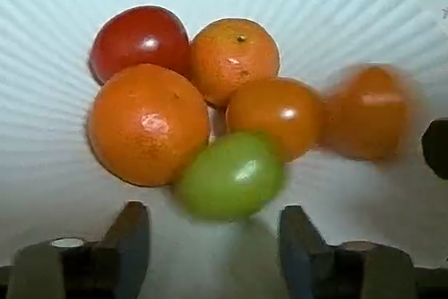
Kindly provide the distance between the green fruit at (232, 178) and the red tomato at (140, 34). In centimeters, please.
6.8
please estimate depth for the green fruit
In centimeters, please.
18.4
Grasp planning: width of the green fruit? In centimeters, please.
3.4
